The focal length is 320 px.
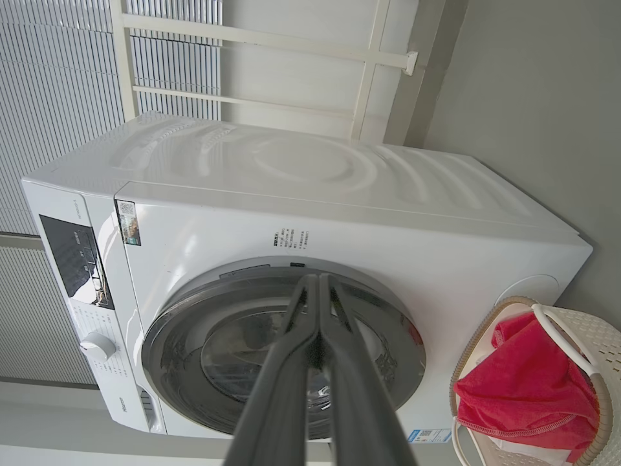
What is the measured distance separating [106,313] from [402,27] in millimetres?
1172

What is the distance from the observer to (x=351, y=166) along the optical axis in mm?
586

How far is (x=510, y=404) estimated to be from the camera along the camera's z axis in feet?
1.33

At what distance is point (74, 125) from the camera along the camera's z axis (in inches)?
44.55

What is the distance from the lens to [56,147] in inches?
45.96

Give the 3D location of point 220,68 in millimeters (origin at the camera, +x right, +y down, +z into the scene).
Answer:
(-319, -587, 1117)

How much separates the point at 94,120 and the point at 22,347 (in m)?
1.39

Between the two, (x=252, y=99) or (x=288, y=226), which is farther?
(x=252, y=99)

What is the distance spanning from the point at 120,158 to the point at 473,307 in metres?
0.60

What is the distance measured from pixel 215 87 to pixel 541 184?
1036mm

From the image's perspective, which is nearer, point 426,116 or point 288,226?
point 288,226

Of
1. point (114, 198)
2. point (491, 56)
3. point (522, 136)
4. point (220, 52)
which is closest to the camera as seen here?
point (114, 198)

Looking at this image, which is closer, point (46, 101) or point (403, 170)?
point (403, 170)

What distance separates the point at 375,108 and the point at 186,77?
697 millimetres

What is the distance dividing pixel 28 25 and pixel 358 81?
111.7 centimetres

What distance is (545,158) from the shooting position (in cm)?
60.3

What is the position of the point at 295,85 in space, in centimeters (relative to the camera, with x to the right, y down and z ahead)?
(-5.7, -55.0, 117.5)

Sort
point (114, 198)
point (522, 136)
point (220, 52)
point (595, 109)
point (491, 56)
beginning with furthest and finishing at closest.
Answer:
point (220, 52) → point (491, 56) → point (522, 136) → point (595, 109) → point (114, 198)

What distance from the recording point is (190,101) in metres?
1.13

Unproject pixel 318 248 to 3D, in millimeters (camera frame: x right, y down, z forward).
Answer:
(11, 21, 438)

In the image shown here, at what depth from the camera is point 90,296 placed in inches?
19.26

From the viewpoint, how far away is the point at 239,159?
552mm

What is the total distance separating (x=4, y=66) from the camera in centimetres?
101.6
